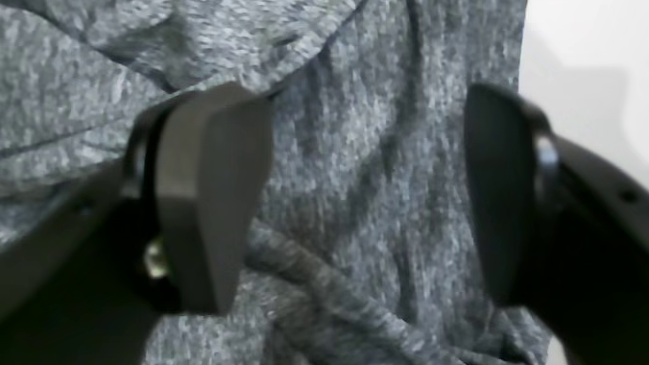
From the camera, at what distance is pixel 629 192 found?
0.075 meters

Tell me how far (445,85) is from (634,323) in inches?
4.94

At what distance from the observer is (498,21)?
0.178 m

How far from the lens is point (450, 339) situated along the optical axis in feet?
0.627

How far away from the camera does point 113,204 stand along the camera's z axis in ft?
0.267

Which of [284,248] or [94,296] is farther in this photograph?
[284,248]

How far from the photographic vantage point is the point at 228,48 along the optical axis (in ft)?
0.597

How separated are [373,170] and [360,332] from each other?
0.189ft

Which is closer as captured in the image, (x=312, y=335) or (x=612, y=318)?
(x=612, y=318)

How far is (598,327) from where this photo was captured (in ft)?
0.246

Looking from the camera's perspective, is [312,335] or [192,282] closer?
[192,282]

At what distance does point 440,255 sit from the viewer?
7.38 inches

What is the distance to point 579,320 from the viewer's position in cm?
8.0

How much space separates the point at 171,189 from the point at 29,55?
140 mm

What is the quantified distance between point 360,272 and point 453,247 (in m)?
0.034

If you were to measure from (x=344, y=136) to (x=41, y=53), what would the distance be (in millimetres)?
111

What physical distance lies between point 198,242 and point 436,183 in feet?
0.382

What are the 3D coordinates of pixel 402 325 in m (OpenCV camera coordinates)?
(0.028, 0.050, 0.188)

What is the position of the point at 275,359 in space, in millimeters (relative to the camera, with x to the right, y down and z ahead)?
(-18, 64, 198)

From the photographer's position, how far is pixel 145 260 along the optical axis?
8.8cm

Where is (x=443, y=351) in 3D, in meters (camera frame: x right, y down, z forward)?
(0.043, 0.060, 0.190)
